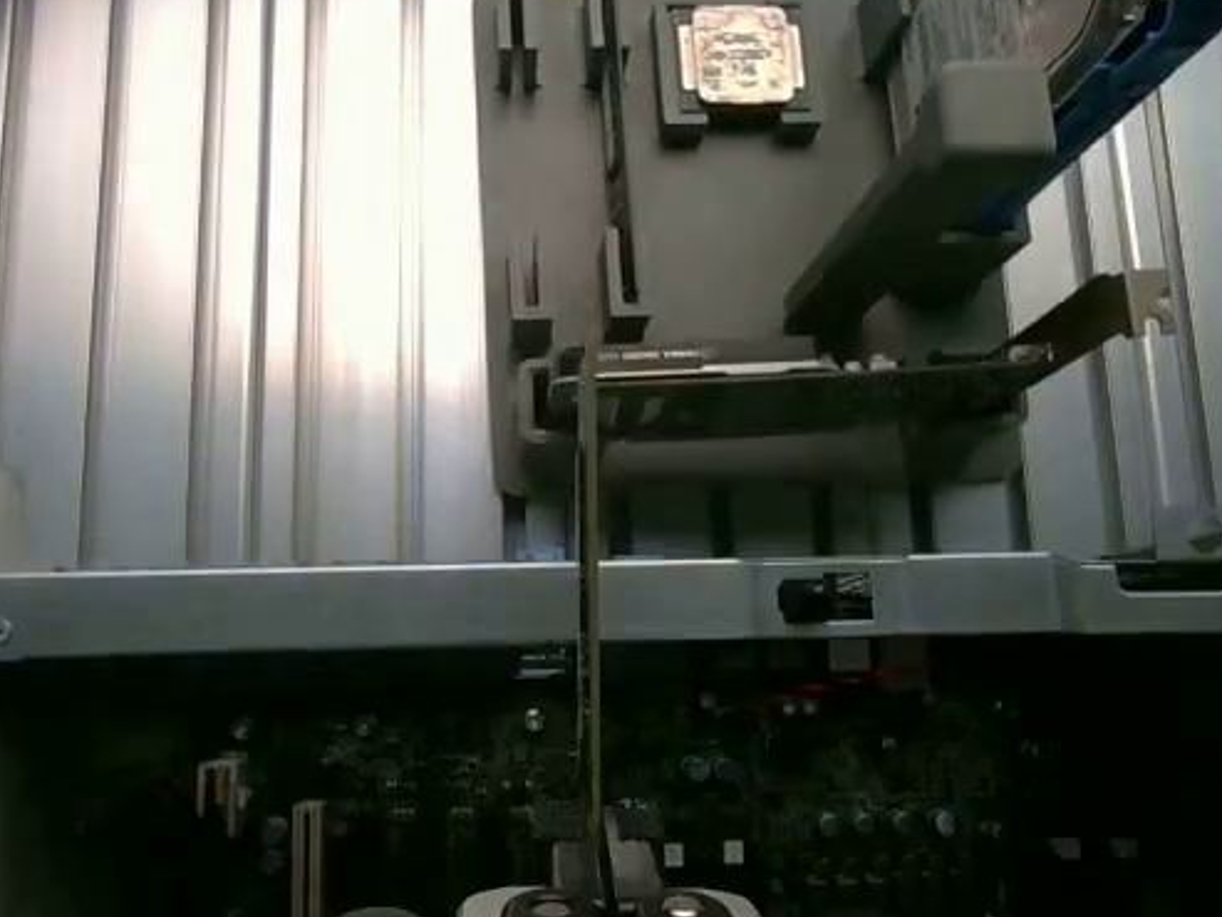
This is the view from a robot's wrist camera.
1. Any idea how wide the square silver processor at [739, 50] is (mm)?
about 48 mm
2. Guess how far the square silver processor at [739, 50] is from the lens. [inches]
about 15.2 in
